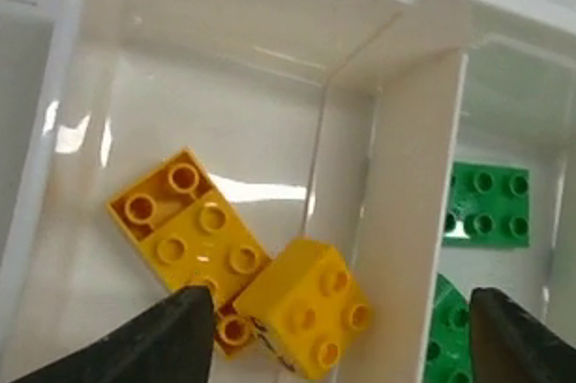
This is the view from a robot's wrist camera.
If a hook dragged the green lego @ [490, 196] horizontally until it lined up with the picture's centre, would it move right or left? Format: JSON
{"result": "left"}

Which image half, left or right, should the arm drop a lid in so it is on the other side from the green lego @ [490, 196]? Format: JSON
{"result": "left"}

